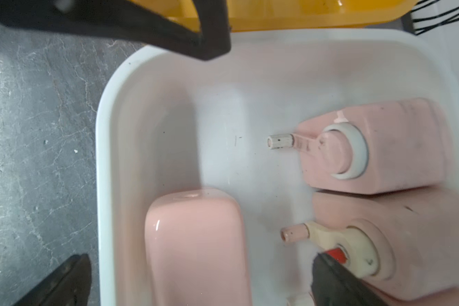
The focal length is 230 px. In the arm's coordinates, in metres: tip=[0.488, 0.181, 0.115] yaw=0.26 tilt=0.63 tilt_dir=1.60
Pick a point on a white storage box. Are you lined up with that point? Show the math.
White storage box: pixel (188, 116)
Going straight down, the gripper lands at: (194, 247)
Gap right in the picture ~ 0.003 m
Gap up in the picture ~ 0.080 m
Picture right, in the arm's axes = (cos(yaw), sin(yaw)) = (cos(0.26), sin(0.26)) = (0.966, 0.257)
Picture up, in the arm's axes = (-sin(yaw), cos(yaw)) = (-0.257, 0.966)
Move = gap right * picture right + gap up * picture up = 0.003 * (0.966, 0.257) + 0.080 * (-0.257, 0.966) = (-0.018, 0.078) m
Goal = tip + move = (0.488, 0.181) + (-0.018, 0.078) = (0.470, 0.259) m
Length of the move = sqrt((-0.018)**2 + 0.078**2) = 0.080 m
Lined up (within 0.02 m)? 0.080 >= 0.02, so no
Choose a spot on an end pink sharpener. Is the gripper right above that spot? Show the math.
End pink sharpener: pixel (195, 225)
Going straight down, the gripper lands at: (194, 247)
Gap right in the picture ~ -0.001 m
Gap up in the picture ~ 0.009 m
Picture right, in the arm's axes = (cos(yaw), sin(yaw)) = (cos(0.26), sin(0.26)) = (0.966, 0.257)
Picture up, in the arm's axes = (-sin(yaw), cos(yaw)) = (-0.257, 0.966)
Move = gap right * picture right + gap up * picture up = -0.001 * (0.966, 0.257) + 0.009 * (-0.257, 0.966) = (-0.003, 0.008) m
Goal = tip + move = (0.488, 0.181) + (-0.003, 0.008) = (0.485, 0.189) m
Length of the move = sqrt((-0.003)**2 + 0.008**2) = 0.009 m
Lined up (within 0.02 m)? 0.009 < 0.02, so yes
